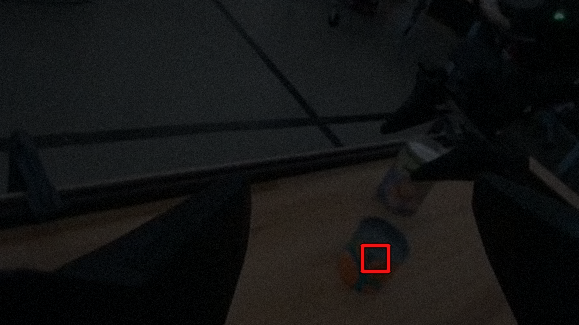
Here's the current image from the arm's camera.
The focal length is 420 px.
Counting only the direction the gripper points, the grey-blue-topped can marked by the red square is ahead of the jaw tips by 27.1 cm.
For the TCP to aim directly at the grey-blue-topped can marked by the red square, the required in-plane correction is 3.6 cm to the right and 23.2 cm down.
